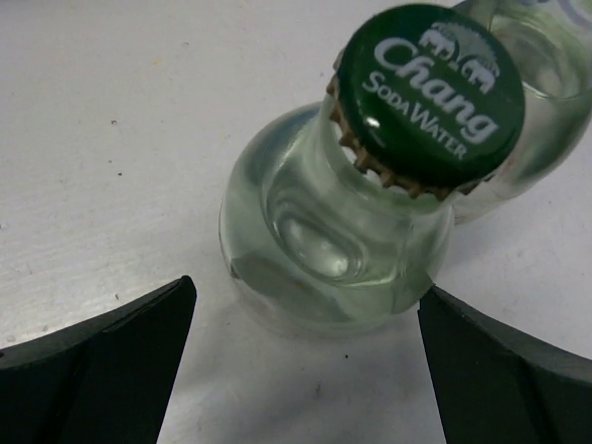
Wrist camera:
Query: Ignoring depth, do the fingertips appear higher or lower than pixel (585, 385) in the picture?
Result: higher
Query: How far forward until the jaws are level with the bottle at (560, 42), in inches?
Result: 0.4
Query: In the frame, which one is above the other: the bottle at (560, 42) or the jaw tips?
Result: the bottle at (560, 42)
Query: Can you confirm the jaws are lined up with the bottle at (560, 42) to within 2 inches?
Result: nope
